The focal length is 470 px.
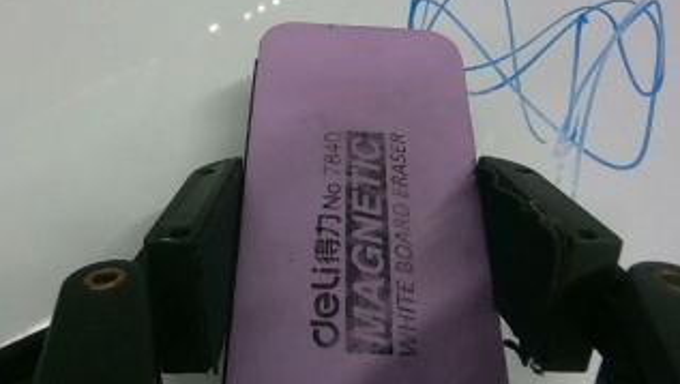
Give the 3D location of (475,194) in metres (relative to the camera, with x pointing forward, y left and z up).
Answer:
(0.090, -0.025, 0.000)

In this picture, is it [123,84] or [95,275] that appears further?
[123,84]

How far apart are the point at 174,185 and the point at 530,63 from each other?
11.9 cm

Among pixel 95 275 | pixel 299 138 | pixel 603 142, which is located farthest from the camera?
pixel 603 142

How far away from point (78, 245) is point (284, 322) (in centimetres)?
7.0

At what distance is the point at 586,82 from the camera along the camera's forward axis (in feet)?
0.504

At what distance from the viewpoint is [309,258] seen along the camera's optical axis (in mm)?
82

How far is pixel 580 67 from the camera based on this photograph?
0.511 feet

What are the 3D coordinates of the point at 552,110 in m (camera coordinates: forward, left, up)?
(0.148, -0.066, 0.026)

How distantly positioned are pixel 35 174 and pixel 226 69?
0.062 m

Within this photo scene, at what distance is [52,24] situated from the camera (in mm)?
144

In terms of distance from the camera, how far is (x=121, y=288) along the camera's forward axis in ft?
0.203

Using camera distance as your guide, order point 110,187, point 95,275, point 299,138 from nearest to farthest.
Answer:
point 95,275
point 299,138
point 110,187

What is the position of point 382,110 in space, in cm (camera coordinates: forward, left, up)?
(9.5, -0.9, 1.7)

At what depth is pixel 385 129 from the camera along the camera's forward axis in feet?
0.307

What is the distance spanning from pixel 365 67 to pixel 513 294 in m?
0.053

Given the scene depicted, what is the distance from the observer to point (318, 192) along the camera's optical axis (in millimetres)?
87

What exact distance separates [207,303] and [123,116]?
86 millimetres

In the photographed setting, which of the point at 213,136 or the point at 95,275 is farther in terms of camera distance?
the point at 213,136

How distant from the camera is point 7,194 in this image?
11.9cm

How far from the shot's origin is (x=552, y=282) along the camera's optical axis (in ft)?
0.228

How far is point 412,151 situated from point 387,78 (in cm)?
1.8
